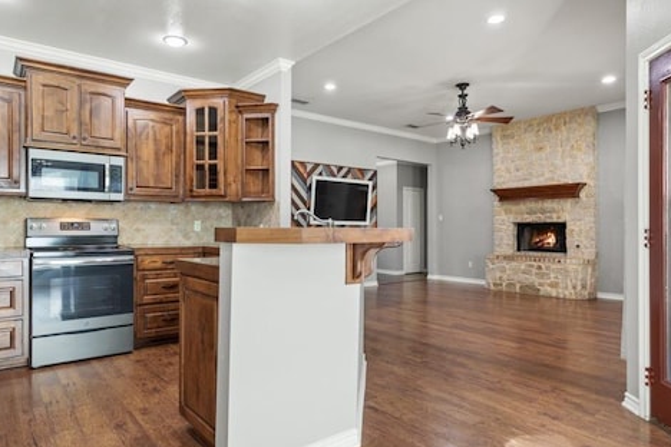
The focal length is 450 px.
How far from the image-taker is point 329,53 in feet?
15.3

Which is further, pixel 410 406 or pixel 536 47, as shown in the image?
pixel 536 47

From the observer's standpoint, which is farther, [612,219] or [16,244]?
[612,219]

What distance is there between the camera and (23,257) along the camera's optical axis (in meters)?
3.26

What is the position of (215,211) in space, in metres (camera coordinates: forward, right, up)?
(5.02, -1.36, 0.14)

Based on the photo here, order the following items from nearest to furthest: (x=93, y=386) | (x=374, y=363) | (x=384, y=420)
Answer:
(x=384, y=420)
(x=93, y=386)
(x=374, y=363)

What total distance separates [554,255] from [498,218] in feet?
3.77

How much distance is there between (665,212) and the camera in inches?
95.8

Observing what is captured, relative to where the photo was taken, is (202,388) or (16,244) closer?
(202,388)

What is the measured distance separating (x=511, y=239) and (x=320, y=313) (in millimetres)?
6617

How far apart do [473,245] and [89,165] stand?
22.1 ft

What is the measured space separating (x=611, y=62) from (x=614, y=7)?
4.85 ft

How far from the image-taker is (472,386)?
3053 mm

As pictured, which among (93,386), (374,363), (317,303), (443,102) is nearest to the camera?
(317,303)

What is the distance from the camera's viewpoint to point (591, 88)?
5.94m

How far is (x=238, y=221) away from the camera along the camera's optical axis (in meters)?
5.03

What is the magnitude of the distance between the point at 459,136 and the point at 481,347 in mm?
2974

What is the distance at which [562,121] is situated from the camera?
7.25m

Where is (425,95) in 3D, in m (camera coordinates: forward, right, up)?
(6.14, 1.18, 1.71)

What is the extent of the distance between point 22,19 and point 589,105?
706 centimetres

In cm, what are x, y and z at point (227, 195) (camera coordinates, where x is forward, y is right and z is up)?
(447, -109, 28)

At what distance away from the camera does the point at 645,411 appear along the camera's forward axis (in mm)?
2529

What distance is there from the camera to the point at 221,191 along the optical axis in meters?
4.45
